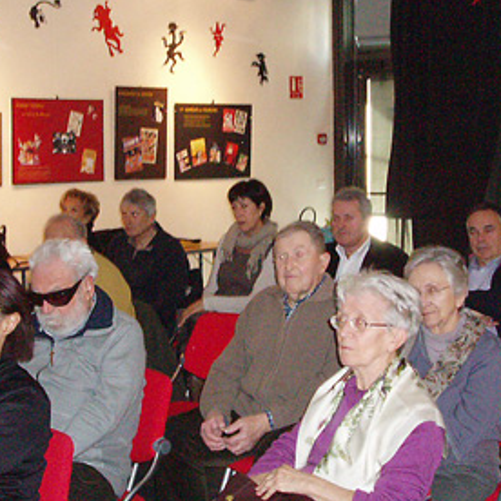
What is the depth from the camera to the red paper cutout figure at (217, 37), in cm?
963.3
